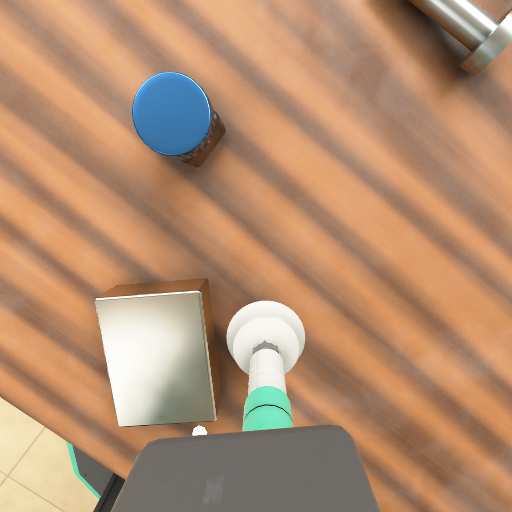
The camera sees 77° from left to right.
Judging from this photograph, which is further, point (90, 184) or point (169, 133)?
point (90, 184)

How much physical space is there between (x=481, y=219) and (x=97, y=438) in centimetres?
31.8

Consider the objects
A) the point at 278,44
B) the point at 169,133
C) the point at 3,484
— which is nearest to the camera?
the point at 169,133

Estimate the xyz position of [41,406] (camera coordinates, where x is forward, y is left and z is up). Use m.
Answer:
(0.244, 0.162, -0.114)

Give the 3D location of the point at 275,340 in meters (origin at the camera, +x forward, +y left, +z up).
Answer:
(0.167, -0.010, -0.044)

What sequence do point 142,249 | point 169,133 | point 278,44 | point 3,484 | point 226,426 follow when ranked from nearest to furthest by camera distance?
point 169,133 → point 278,44 → point 142,249 → point 226,426 → point 3,484

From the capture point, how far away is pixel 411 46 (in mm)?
193

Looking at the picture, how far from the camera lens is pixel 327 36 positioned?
192mm

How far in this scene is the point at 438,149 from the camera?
204mm

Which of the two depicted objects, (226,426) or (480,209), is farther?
(226,426)

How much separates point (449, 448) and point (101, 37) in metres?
0.370

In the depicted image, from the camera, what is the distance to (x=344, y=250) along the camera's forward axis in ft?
0.712

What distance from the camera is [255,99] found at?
200 mm

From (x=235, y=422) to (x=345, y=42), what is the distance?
267mm

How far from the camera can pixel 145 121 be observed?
6.07 inches

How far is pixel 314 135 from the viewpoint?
0.667 ft

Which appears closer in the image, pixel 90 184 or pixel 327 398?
pixel 90 184

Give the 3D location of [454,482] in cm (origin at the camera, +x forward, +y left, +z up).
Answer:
(25.0, -15.4, -17.5)

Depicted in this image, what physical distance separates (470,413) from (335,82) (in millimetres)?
251

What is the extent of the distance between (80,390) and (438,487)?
11.20 inches

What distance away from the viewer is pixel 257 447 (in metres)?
0.044

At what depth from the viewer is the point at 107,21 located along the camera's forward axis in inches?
7.60

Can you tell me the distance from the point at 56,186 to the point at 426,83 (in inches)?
9.56
